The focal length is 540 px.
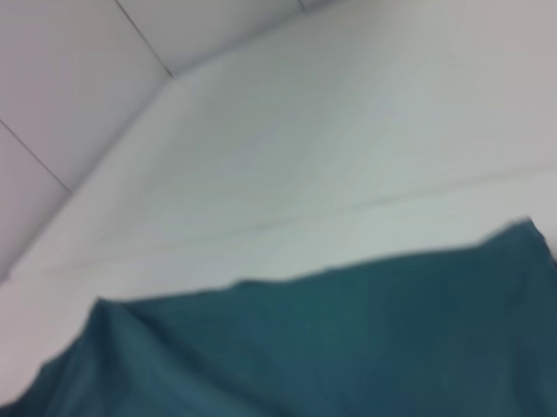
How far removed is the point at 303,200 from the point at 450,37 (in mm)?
269

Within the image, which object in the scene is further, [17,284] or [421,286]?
[17,284]

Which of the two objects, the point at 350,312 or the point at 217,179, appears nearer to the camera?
the point at 350,312

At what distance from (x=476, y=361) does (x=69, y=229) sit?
2.485ft

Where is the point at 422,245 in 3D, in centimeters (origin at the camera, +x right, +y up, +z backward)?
(10.7, -2.8, -40.3)

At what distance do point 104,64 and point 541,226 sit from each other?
100.2 centimetres

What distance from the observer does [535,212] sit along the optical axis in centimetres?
36.6

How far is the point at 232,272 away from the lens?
1.712 feet

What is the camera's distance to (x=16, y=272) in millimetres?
879

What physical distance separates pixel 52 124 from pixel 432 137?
0.789 meters

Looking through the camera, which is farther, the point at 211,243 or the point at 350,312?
the point at 211,243

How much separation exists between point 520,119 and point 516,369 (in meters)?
0.255

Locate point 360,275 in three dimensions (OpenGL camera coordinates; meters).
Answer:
(0.057, -0.046, -0.374)

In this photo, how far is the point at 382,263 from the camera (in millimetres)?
363

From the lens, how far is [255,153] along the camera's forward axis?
2.298ft

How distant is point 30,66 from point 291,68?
503 mm

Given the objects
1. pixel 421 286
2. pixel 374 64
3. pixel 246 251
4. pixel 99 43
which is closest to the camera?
pixel 421 286

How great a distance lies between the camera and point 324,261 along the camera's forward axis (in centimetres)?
45.3

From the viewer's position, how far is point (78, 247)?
80.6cm

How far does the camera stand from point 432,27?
0.678 metres

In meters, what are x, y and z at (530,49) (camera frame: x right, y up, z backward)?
(0.240, 0.151, -0.516)

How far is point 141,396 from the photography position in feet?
1.447

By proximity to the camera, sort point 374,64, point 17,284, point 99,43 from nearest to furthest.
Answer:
point 374,64
point 17,284
point 99,43
